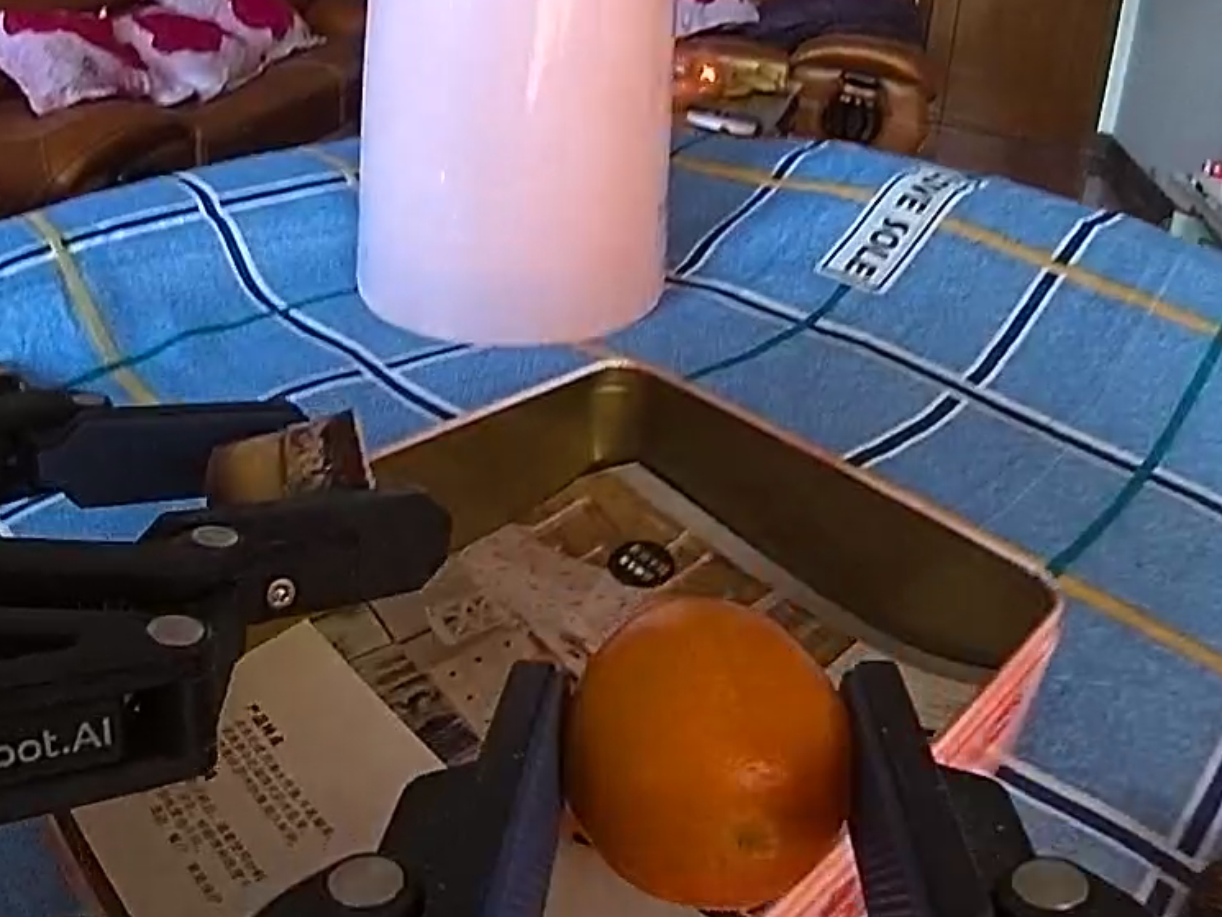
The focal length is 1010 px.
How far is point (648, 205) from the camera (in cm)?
41.1
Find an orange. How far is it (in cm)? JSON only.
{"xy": [706, 739], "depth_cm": 10.2}
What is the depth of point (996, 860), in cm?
8.2
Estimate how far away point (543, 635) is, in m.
0.256
